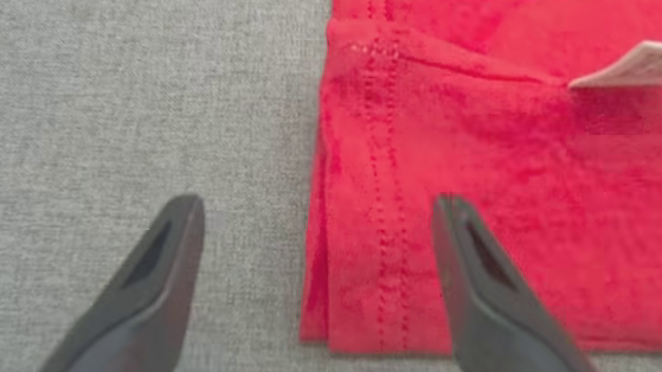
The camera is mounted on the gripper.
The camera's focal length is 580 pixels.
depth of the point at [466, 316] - 0.085 m
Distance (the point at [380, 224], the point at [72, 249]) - 0.077 m
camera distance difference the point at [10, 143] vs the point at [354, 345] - 0.024 m
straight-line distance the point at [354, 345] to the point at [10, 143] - 0.106 m
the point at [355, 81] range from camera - 0.139 m
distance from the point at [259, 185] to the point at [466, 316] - 0.078 m
